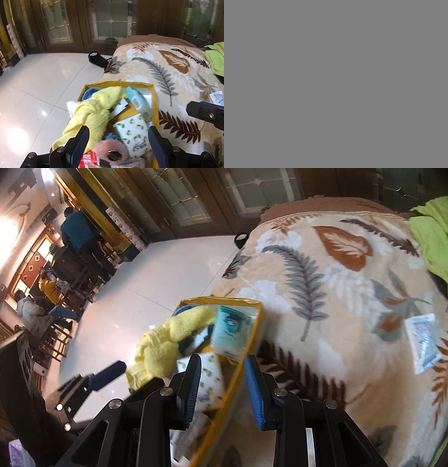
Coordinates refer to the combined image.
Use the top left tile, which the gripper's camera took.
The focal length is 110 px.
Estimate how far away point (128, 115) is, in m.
0.23
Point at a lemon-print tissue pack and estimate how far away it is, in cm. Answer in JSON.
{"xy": [132, 131], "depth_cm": 18.1}
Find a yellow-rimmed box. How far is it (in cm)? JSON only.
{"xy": [155, 103], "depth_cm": 23.5}
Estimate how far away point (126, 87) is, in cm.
27.9
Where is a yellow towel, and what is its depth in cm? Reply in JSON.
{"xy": [93, 113], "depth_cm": 16.0}
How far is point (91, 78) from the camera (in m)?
0.96
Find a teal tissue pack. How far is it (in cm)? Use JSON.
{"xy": [137, 101], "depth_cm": 21.3}
